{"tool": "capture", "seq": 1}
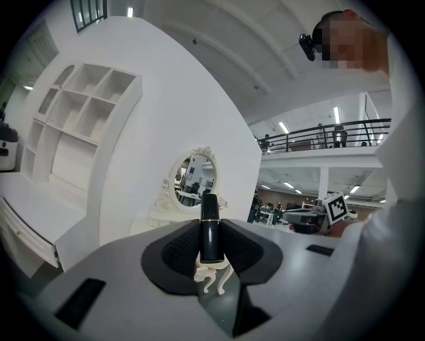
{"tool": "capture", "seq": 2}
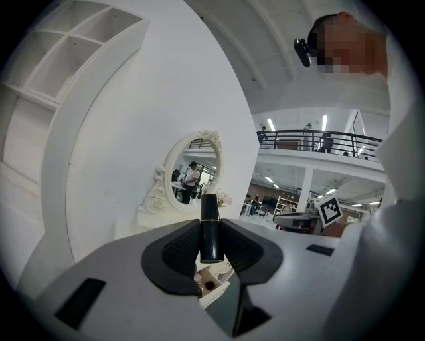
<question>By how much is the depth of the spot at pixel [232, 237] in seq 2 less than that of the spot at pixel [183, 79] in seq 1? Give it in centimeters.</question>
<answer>85.2 cm</answer>
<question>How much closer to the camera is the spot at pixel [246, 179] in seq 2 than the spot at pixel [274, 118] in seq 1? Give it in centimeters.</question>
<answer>276.7 cm</answer>
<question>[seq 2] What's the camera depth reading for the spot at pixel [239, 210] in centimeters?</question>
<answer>146.2 cm</answer>
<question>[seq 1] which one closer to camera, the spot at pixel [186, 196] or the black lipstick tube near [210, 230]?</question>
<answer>the black lipstick tube near [210, 230]</answer>
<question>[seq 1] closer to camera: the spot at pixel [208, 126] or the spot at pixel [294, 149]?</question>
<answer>the spot at pixel [208, 126]</answer>
